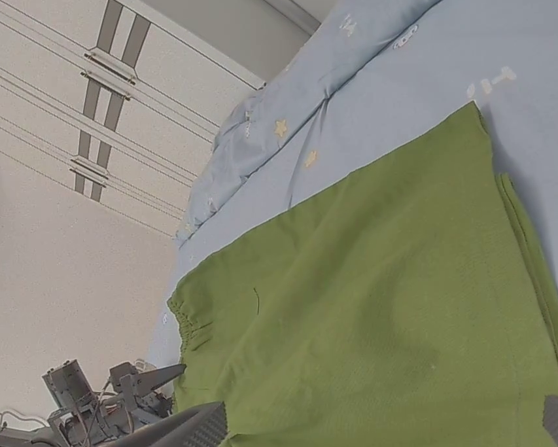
The distance from the camera to the spot at <265, 357> is 0.272 m.
Comparing the spot at <520, 410> with the spot at <285, 128>, the nearer to the camera is the spot at <520, 410>.
The depth at the spot at <244, 113> is 1.055 m.
Out of the spot at <279, 271> and the spot at <278, 421>, closest to the camera is the spot at <278, 421>.
From where the picture was taken, the spot at <534, 24> is about 0.206 m away.
